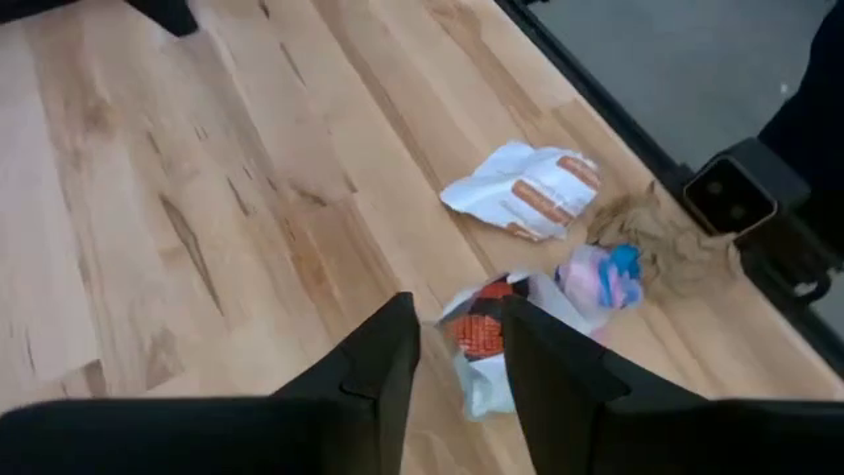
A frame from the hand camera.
- Excluding the object nearer the right edge of the view, which one remains, the white wrapper near column 522, row 191 or the brown paper wad near column 666, row 244?
= the white wrapper
- Which would a vertical shutter slit moving right-to-left across the frame expose first, the white wrapper near column 522, row 191 or the brown paper wad near column 666, row 244?
= the brown paper wad
